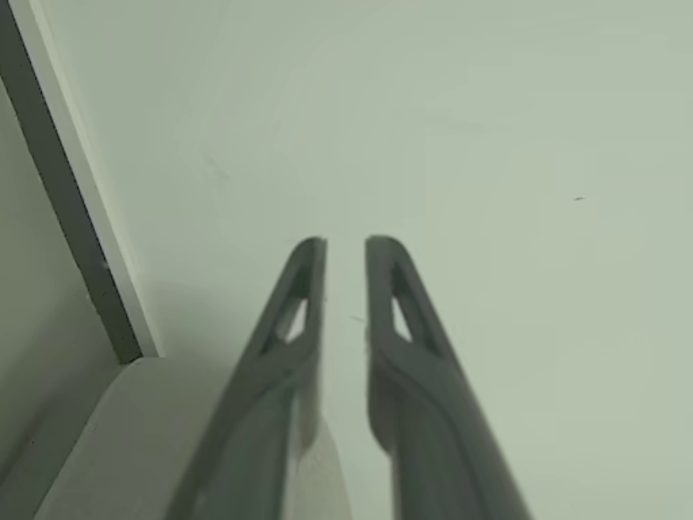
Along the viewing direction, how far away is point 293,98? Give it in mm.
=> 629 mm
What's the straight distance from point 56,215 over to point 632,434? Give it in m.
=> 0.759 m
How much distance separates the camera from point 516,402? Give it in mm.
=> 827 mm
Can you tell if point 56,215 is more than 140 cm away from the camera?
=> no
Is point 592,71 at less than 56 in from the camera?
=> yes
